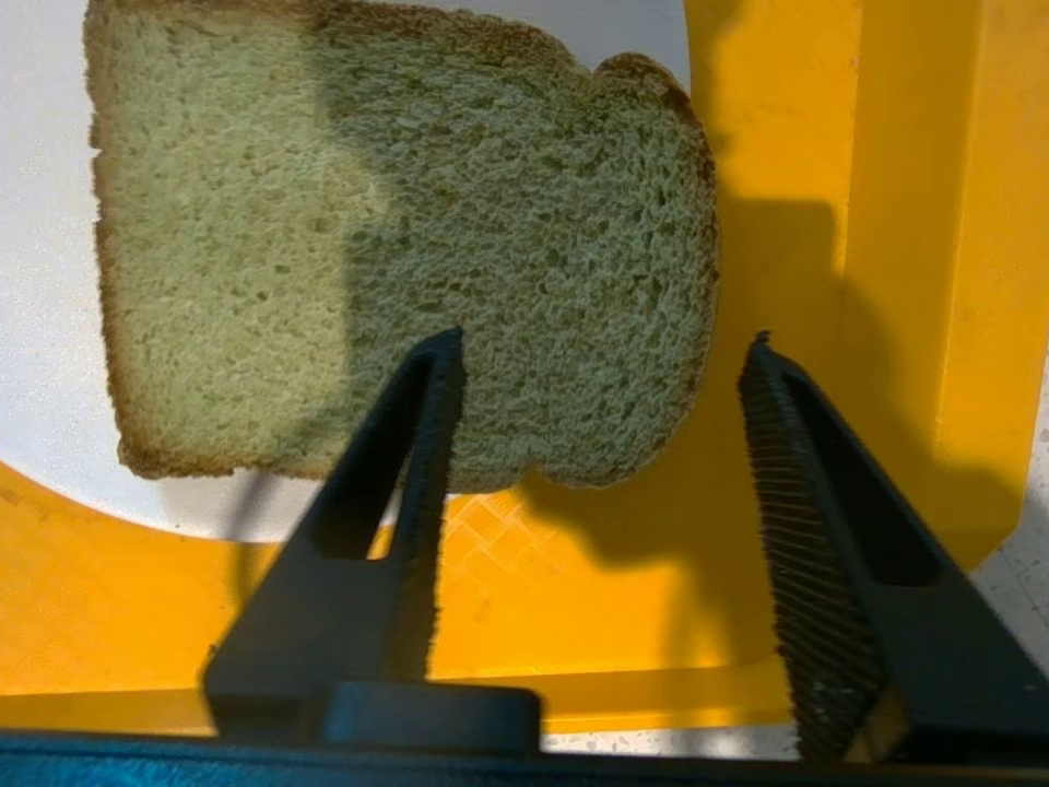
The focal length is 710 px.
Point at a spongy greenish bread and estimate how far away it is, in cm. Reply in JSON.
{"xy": [401, 251], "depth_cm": 14.9}
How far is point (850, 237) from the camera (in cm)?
18.2
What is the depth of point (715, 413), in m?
0.194
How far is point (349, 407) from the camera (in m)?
0.158
